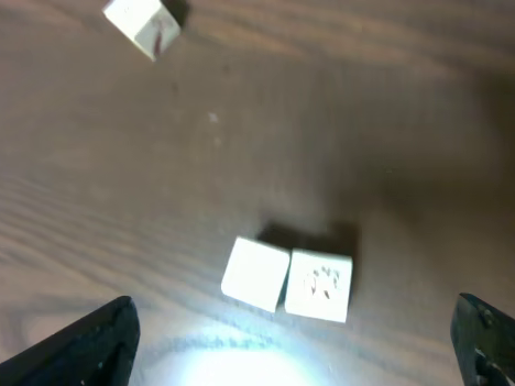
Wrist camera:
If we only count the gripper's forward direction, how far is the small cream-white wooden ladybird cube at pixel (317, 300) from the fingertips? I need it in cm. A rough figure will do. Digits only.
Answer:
7
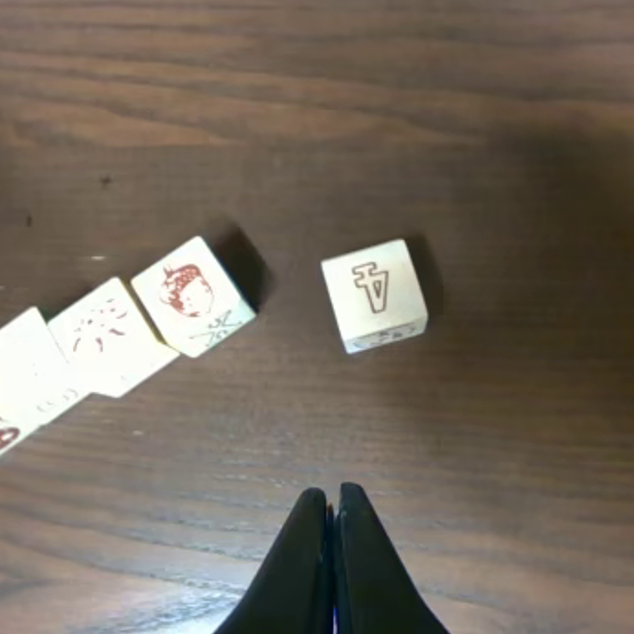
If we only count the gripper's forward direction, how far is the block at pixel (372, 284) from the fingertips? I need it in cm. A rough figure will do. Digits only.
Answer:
12
